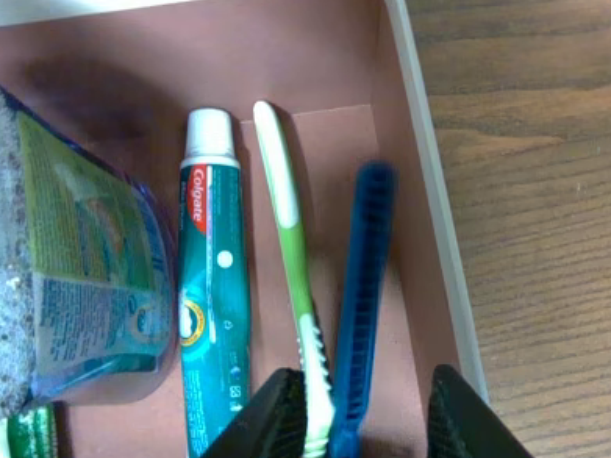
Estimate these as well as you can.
What is the distance between the spot at pixel (x=541, y=232) and the spot at pixel (x=441, y=254), measured point to point? Answer in m. Answer in JSON. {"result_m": 0.106}
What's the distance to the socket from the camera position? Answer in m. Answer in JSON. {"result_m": null}
Looking at this photo, what's the depth of the white cap? Answer in m. Answer in JSON. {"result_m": 0.190}
